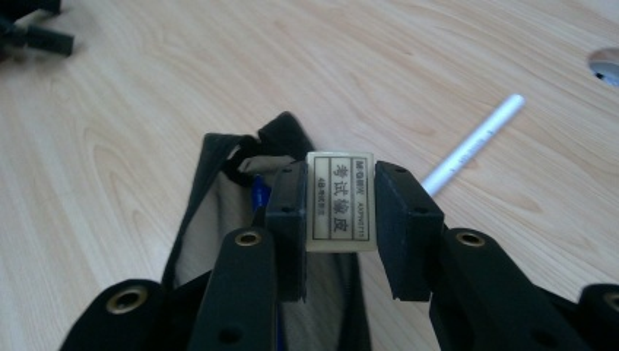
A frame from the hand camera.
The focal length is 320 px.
**Question:** Work out how far the surface at (x=22, y=269) is from the camera's viewpoint. Round it.
**Answer:** 24cm

**Question:** i need the depth for the eraser at (x=340, y=199)
Round it.
**Answer:** 11cm

**Question:** Which sits closer to the camera, the surface at (x=475, y=193) or the surface at (x=349, y=218), in this frame?
**Answer:** The surface at (x=349, y=218)

**Question:** Is the distance from the camera to the white pen at (x=473, y=144) greater than the distance to the surface at (x=310, y=304)? Reply YES or NO.
**Answer:** YES

